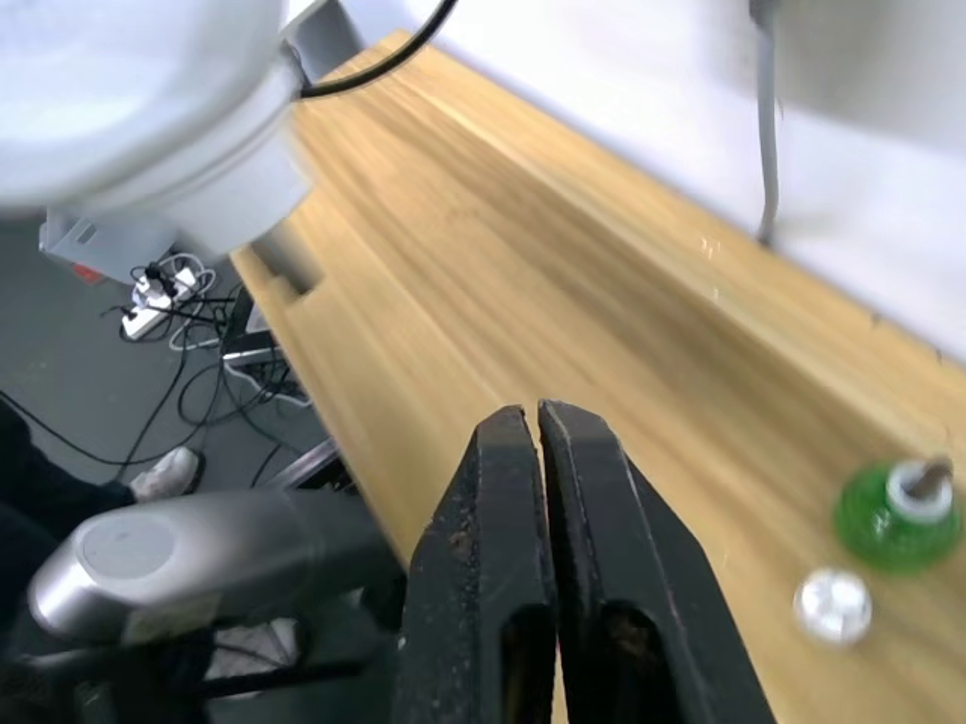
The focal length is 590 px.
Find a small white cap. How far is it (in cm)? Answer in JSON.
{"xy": [833, 599], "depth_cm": 25.7}
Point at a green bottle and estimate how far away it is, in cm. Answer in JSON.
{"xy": [897, 512], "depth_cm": 25.1}
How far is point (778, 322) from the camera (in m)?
0.350
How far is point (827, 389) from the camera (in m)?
0.320
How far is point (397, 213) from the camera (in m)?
0.493
